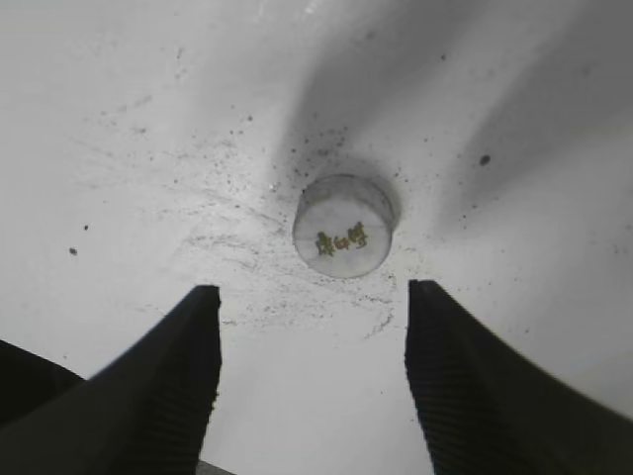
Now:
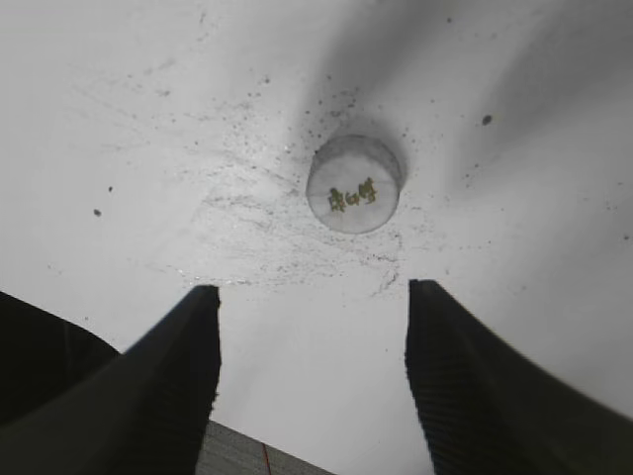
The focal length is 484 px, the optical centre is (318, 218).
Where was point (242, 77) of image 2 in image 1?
[223, 114]
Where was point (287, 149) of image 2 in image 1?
[272, 188]
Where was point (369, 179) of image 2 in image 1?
[359, 223]
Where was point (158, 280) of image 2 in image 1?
[139, 320]
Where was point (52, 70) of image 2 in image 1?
[21, 106]
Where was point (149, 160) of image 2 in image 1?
[127, 199]
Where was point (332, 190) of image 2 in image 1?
[320, 234]
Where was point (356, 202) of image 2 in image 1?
[346, 246]
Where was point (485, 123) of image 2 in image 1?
[482, 163]
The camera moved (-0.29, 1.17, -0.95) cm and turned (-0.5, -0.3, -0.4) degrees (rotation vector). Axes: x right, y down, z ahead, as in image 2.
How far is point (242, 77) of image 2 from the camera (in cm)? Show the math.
In image 1: (223, 114)
Lens distortion: small
Corrected for the turn = (223, 114) rotated by (0.5, 0.3, 0.4) degrees = (226, 109)
Parallax in y = 109 - 77 = 32 px
Pixels from centre = 109 - 218 = -109 px
Depth = (focal length × move down - pixels from centre × move ahead) / parallax = (484 × 1.17 - (-109) × (-0.95)) / 32 = (566.28 - 103.55) / 32 = 462.73 / 32 = 14.5 cm
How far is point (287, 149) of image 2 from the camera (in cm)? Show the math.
In image 1: (272, 188)
Lens distortion: small
Corrected for the turn = (272, 188) rotated by (0.5, 0.3, 0.4) degrees = (275, 183)
Parallax in y = 183 - 149 = 34 px
Pixels from centre = 183 - 218 = -35 px
Depth = (focal length × move down - pixels from centre × move ahead) / parallax = (484 × 1.17 - (-35) × (-0.95)) / 34 = (566.28 - 33.25) / 34 = 533.03 / 34 = 15.7 cm
